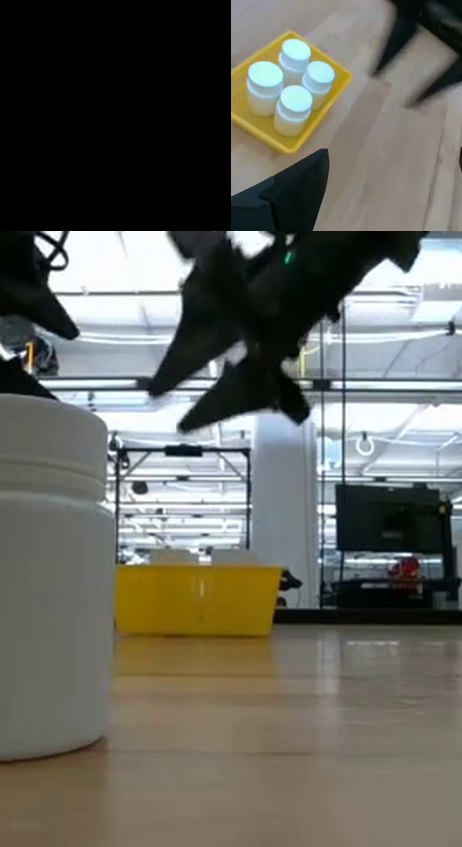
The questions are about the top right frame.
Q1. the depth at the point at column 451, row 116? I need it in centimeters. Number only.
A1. 45.1

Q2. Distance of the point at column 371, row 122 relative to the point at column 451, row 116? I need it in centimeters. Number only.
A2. 21.5

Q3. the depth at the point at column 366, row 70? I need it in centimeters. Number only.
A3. 42.0

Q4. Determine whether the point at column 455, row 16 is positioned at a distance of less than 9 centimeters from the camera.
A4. no

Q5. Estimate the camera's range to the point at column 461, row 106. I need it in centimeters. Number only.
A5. 48.3

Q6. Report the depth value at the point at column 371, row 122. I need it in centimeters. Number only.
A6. 36.5

